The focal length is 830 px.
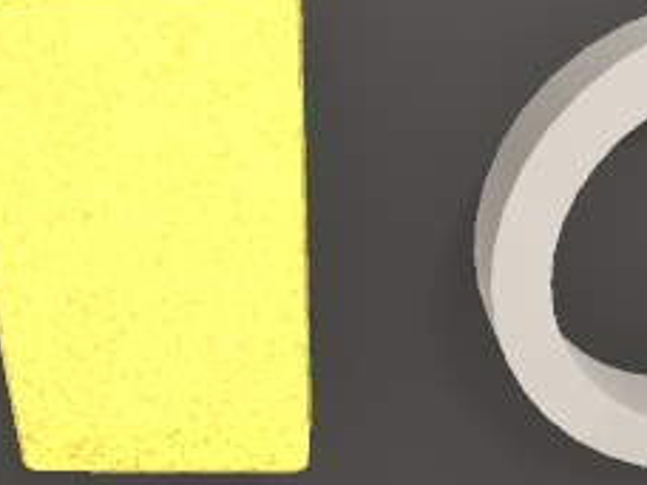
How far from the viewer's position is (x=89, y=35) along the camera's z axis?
157mm

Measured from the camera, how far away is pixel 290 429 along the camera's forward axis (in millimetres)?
182

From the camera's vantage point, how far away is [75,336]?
6.91 inches

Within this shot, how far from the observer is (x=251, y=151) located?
16.3 cm

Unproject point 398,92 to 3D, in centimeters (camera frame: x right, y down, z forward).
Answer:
(1.6, -3.2, 19.0)

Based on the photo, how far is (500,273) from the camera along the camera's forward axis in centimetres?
17.6

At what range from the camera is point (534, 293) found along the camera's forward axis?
0.18 m

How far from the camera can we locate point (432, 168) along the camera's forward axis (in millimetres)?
195

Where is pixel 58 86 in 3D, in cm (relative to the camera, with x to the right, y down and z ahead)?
(-5.0, -2.9, 16.0)

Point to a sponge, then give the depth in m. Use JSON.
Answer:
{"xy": [143, 219], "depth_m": 0.168}

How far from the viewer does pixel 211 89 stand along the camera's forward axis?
0.524 feet
